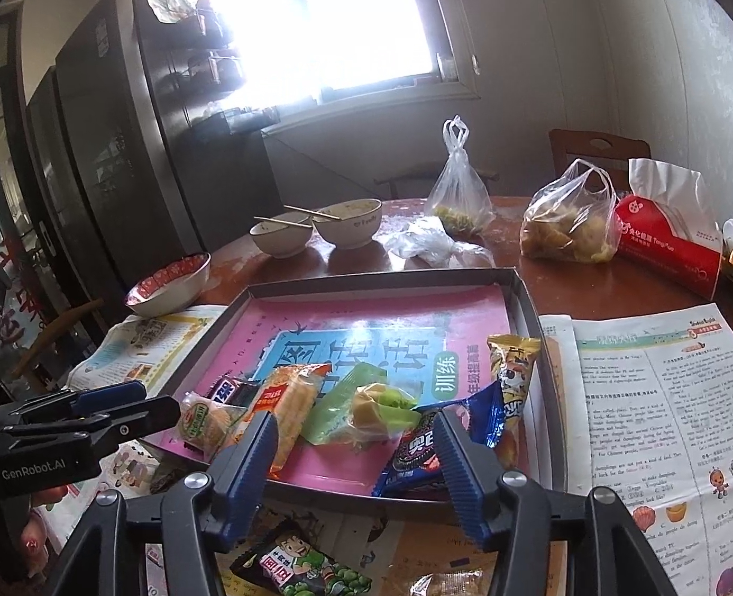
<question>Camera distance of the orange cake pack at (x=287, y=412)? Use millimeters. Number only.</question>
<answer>203</answer>
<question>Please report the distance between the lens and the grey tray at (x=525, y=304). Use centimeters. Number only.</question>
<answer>25.6</answer>
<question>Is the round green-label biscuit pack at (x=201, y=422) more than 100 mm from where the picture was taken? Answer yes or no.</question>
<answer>yes</answer>
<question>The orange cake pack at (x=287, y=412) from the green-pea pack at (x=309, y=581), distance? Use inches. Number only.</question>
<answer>4.4</answer>
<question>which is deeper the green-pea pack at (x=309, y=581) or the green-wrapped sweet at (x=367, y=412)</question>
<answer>green-wrapped sweet</answer>
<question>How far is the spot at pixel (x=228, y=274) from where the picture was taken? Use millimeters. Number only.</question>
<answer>546</answer>
